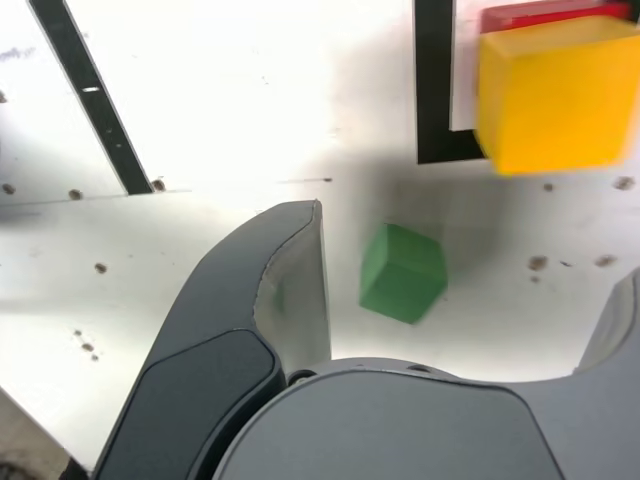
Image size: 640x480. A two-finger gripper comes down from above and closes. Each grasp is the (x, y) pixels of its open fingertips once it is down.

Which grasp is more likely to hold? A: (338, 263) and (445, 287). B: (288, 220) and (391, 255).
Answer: A

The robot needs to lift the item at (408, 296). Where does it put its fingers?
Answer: [[340, 241], [458, 281]]

